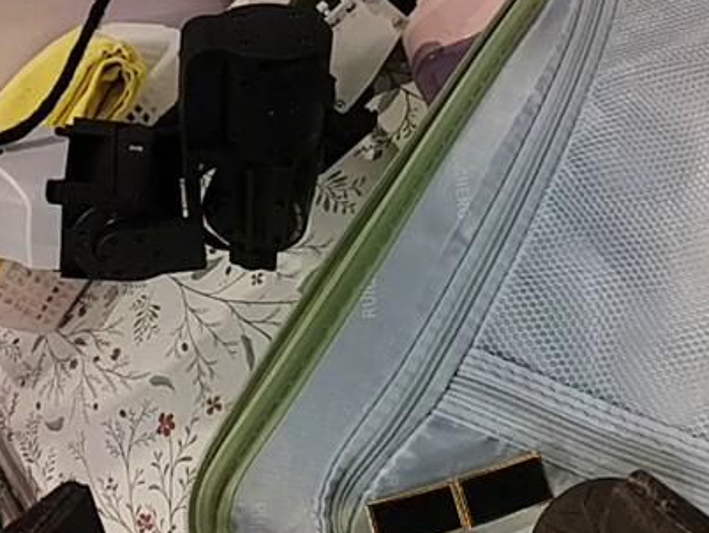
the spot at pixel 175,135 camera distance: 28.0 cm
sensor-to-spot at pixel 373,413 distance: 26.1 cm
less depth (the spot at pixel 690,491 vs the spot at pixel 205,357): The spot at pixel 690,491
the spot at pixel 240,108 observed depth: 25.6 cm
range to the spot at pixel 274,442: 26.1 cm
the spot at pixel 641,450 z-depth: 23.5 cm
